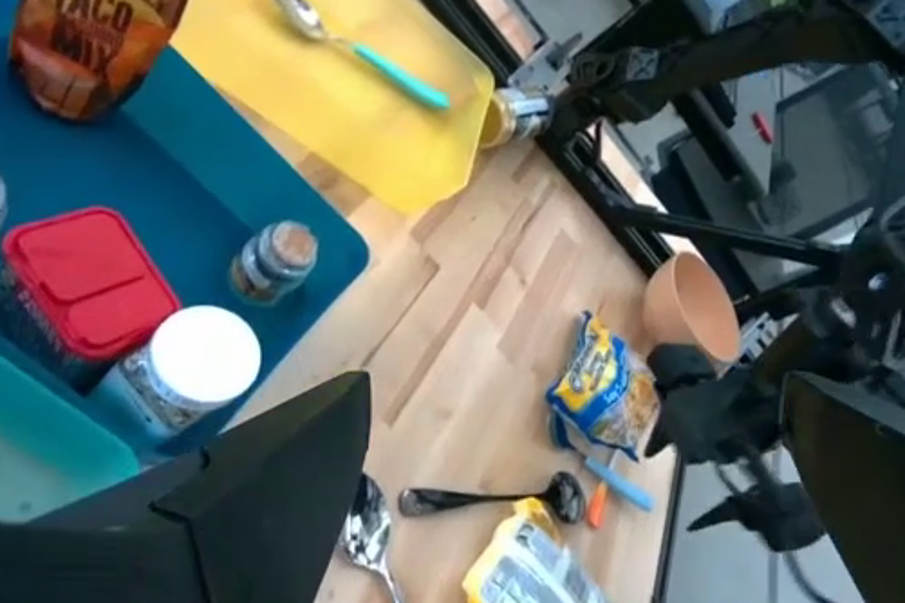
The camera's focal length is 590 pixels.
Along the tool's pointing axis, how far past the tip is the white-lidded jar at pixel (194,367)? 12.5 cm
How far am I from the red box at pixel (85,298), measured at the fingertips? 24.9 cm
what in-plane offset gets the end effector aligned with the taco mix packet at pixel (102,8) in the wrist cam view 23.9 cm to the left, 9.3 cm up
How far do the fingertips need to slide left or right to match up with the white-lidded jar at pixel (194,367)? 15.2 cm to the left
How far must I translate sideways so my jaws align with the small spice jar at pixel (275,260)? 16.5 cm to the left
How far ahead of your fingertips is the small spice jar at pixel (275,260), counting only the way the gripper faces? 24.6 cm
remaining end effector advance to the taco mix packet at pixel (102,8)? 24.6 cm
